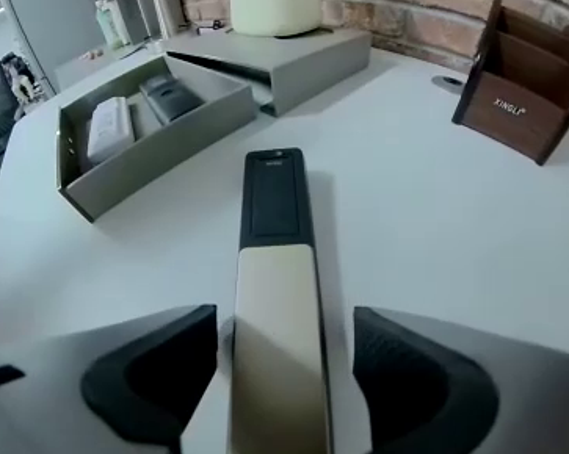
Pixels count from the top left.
What's the depth to point 303,265? Roughly is fine.
Answer:
The z-distance from the camera to point 303,265 is 105 millimetres.
How far away does point 303,282 sit from the point where this was shot? Roughly is fine.
Answer:
Point 303,282 appears at a camera distance of 102 millimetres.
Please determine how far apart point 220,13 and point 192,285 are. Roughly is fine.
Answer:
A straight line from point 220,13 to point 192,285 would be 717 millimetres long.
Please report the distance between the lens and point 192,285. Roughly is fine.
Answer:
The photo places point 192,285 at a depth of 129 millimetres.
Need depth of point 293,168 from the camera. Roughly is fine.
Answer:
The z-distance from the camera to point 293,168 is 141 millimetres.
